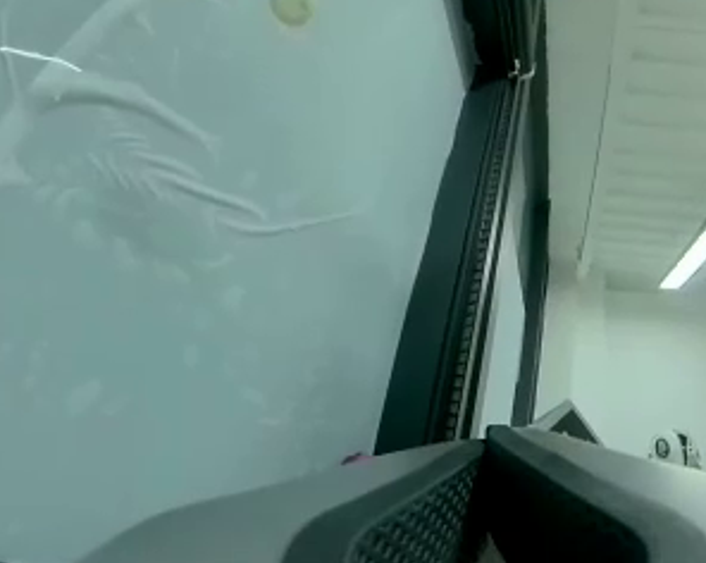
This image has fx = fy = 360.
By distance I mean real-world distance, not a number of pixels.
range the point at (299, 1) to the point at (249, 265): 18.0 cm.
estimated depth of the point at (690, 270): 192.1 cm.
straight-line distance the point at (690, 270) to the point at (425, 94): 286.3 cm.
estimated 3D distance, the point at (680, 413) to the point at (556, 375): 123.6 cm.
